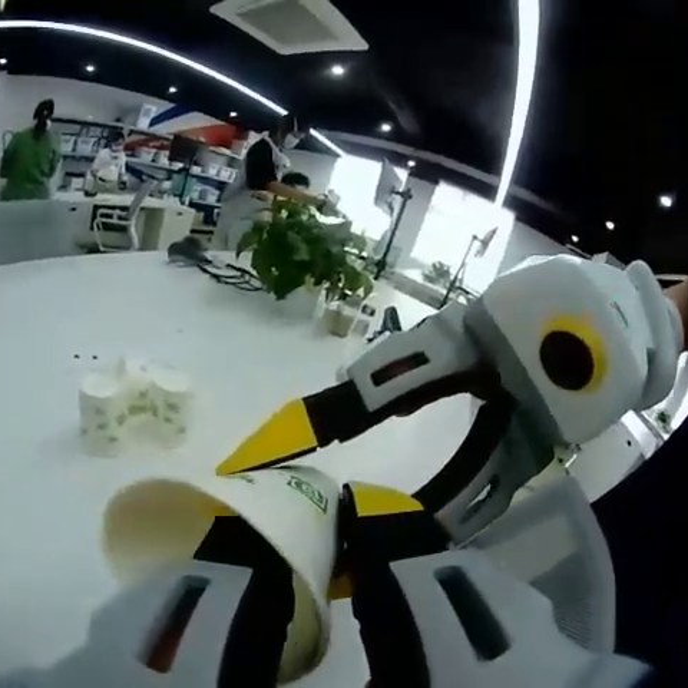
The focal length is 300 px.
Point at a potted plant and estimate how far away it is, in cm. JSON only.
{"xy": [301, 254], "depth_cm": 71.3}
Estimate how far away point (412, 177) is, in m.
5.028
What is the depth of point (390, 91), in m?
2.827
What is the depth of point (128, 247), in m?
2.061
